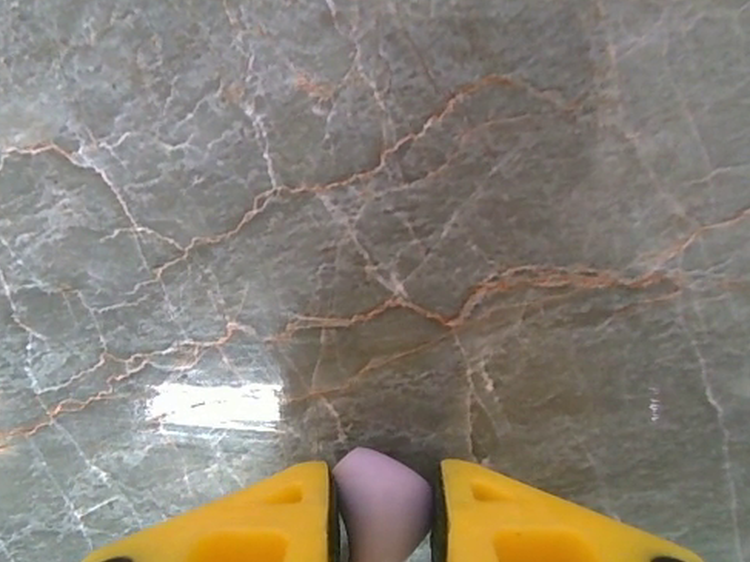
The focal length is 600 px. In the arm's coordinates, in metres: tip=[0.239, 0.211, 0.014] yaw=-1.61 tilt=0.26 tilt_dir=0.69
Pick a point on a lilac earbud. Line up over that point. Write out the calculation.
Lilac earbud: at (381, 505)
Going straight down, the gripper lands at: (392, 490)
Error right in the image ~ 0.000 m
Error up in the image ~ 0.001 m
Image right, in the arm's axes = (cos(yaw), sin(yaw)) = (cos(-1.61), sin(-1.61)) = (-0.039, -0.999)
Image up, in the arm's axes = (-sin(yaw), cos(yaw)) = (0.999, -0.039)
Move = error right * image right + error up * image up = 0.000 * (-0.039, -0.999) + 0.001 * (0.999, -0.039) = (0.001, 0.000) m
New position = tip + move = (0.239, 0.211) + (0.001, 0.000) = (0.240, 0.211) m
Distance to move = sqrt(0.001**2 + 0.000**2) = 0.001 m
Lined up before moving (within 0.02 m)? 0.001 < 0.02, so yes
